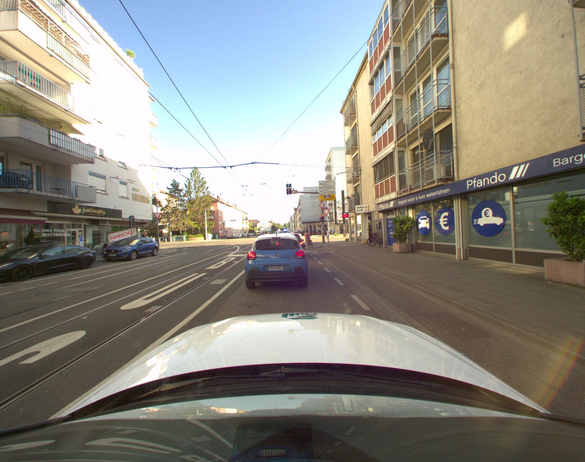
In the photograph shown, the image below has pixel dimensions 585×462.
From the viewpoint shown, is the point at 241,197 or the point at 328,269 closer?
the point at 328,269

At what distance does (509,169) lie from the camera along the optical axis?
234 inches

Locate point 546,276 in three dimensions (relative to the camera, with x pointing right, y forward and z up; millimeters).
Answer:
(5518, 4830, -1028)

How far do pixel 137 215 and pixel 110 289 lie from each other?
1905 centimetres

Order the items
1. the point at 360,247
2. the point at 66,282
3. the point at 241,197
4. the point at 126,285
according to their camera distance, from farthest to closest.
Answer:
the point at 241,197, the point at 360,247, the point at 66,282, the point at 126,285

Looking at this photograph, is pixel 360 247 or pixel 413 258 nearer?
pixel 413 258

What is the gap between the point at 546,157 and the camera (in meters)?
5.08

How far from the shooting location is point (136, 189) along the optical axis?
2175 centimetres

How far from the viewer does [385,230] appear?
14.7 metres

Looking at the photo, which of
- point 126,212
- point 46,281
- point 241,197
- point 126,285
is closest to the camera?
point 126,285

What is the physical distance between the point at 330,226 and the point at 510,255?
6118 cm

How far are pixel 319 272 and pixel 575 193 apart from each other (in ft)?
22.2

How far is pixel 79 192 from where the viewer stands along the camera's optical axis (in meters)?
14.3

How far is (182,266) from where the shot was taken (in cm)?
1040

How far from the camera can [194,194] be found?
201 feet

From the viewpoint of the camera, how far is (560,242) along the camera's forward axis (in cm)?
459

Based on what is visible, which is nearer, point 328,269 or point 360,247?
point 328,269

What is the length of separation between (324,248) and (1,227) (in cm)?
1988

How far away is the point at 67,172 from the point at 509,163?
78.7 feet

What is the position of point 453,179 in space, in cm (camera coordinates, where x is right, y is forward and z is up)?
(604, 844, 191)

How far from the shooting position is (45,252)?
11.0 meters

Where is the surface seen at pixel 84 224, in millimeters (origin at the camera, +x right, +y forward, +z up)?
(-16783, 17351, 396)

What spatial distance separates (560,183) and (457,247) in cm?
357
